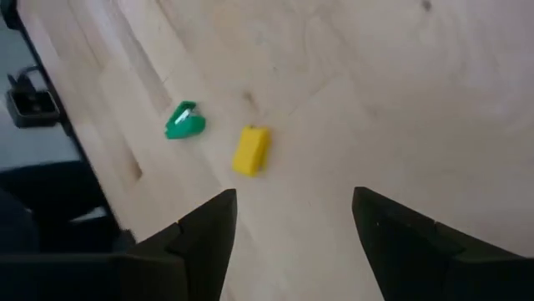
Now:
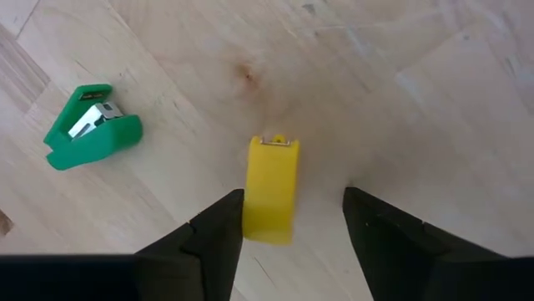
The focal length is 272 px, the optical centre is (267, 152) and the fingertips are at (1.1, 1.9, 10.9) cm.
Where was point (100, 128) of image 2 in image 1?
[186, 120]
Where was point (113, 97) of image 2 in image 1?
[196, 108]
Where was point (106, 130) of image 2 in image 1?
[189, 121]
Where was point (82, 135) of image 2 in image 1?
[179, 123]
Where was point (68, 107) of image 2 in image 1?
[176, 110]
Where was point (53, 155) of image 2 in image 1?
[167, 132]
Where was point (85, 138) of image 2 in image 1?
[180, 124]
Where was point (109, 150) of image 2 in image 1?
[189, 131]
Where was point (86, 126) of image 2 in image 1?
[181, 119]
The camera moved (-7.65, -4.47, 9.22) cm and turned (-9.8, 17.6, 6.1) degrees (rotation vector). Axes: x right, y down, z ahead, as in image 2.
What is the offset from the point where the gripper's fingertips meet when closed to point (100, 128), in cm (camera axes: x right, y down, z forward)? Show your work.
Same point in image 1: (186, 120)
Lens distortion: small
Without the rotation = (186, 120) rotated by (9.8, -17.6, -6.1) degrees = (70, 77)
Disparity in y = 77 - 128 = -51 px
Pixels from centre = 77 - 152 = -75 px
Depth = (focal length * move down - pixels from centre * move ahead) / disparity = (272 * (-4.47) - (-75) * 9.22) / (-51) = (-1215.84 - (-691.5)) / (-51) = -524.34 / (-51) = 10.3 cm
Right of the camera = (x - centre x) * depth / focal length = (100 - 267) * 10.3 / 272 = -6.3 cm
Down from the camera = (y - centre y) * depth / focal length = (128 - 152) * 10.3 / 272 = -0.9 cm
From the fingertips = (right, down, depth) - fingertips = (-6.3, -0.9, 10.3) - (1.1, 1.9, 10.9) = (-7.4, -2.8, -0.6) cm
Between the fingers? no
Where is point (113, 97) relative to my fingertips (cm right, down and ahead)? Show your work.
Same point in image 1: (196, 108)
Lens distortion: small
Without the rotation = (196, 108) rotated by (9.8, -17.6, -6.1) degrees = (81, 62)
Disparity in y = 62 - 97 = -35 px
Pixels from centre = 62 - 152 = -90 px
Depth = (focal length * move down - pixels from centre * move ahead) / disparity = (272 * (-4.47) - (-90) * 9.22) / (-35) = (-1215.84 - (-829.8)) / (-35) = -386.04 / (-35) = 11.0 cm
Right of the camera = (x - centre x) * depth / focal length = (113 - 267) * 11.0 / 272 = -6.2 cm
Down from the camera = (y - centre y) * depth / focal length = (97 - 152) * 11.0 / 272 = -2.2 cm
From the fingertips = (right, down, depth) - fingertips = (-6.2, -2.2, 11.0) - (1.1, 1.9, 10.9) = (-7.3, -4.1, 0.1) cm
Between the fingers? no
